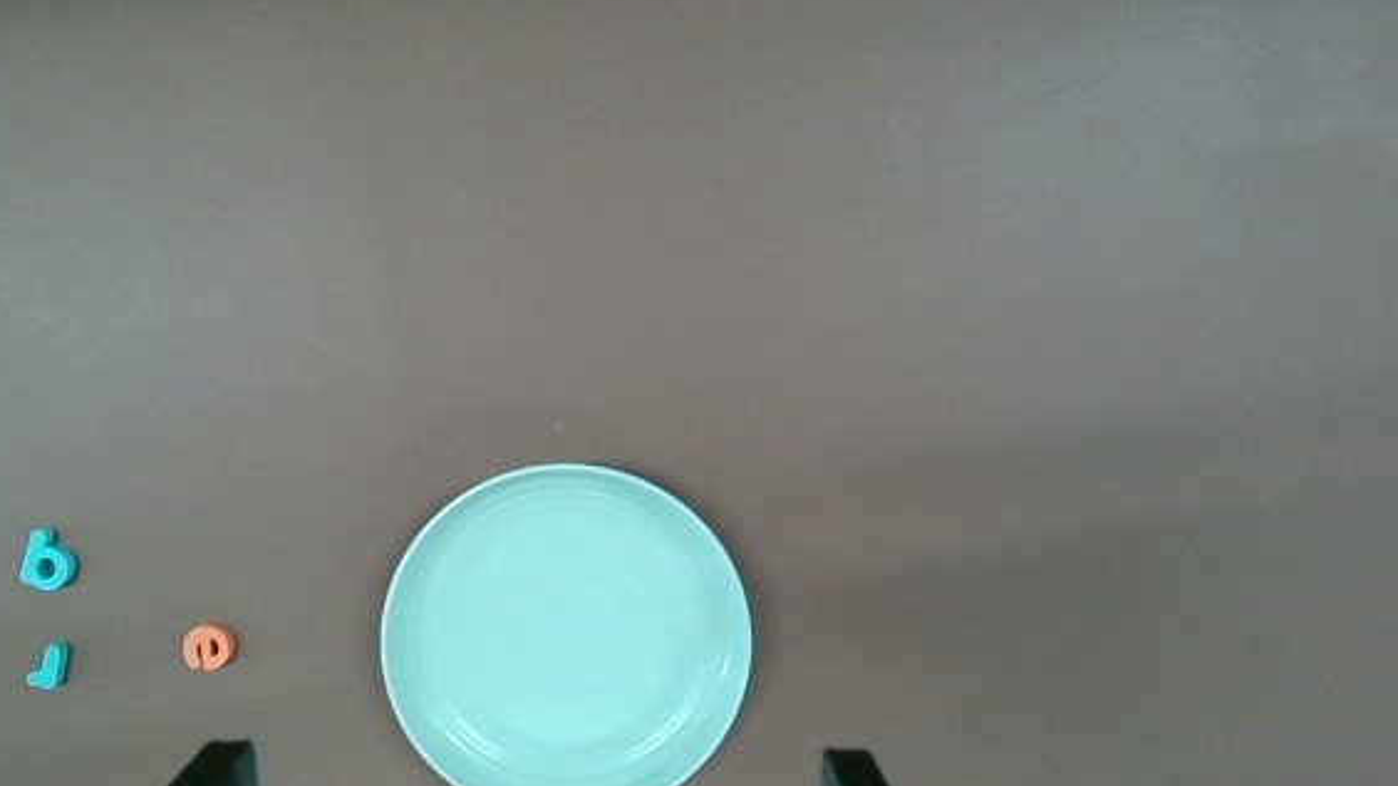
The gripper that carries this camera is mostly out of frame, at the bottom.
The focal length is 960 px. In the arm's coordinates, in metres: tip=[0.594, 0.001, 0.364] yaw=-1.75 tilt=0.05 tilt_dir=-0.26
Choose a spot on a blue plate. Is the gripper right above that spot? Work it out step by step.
Blue plate: pixel (563, 638)
Where the gripper would land: (582, 488)
Offset right in the picture ≈ -0.012 m
Offset up in the picture ≈ -0.085 m
Picture right, in the arm's axes = (cos(yaw), sin(yaw)) = (cos(-1.75), sin(-1.75)) = (-0.178, -0.984)
Picture up, in the arm's axes = (-sin(yaw), cos(yaw)) = (0.984, -0.178)
Move = offset right * picture right + offset up * picture up = -0.012 * (-0.178, -0.984) + (-0.085) * (0.984, -0.178) = (-0.082, 0.027) m
Target = tip + move = (0.594, 0.001) + (-0.082, 0.027) = (0.512, 0.028) m
Distance to move = sqrt((-0.082)^2 + 0.027^2) = 0.086 m
Lined up (within 0.02 m)? 0.086 >= 0.02, so no
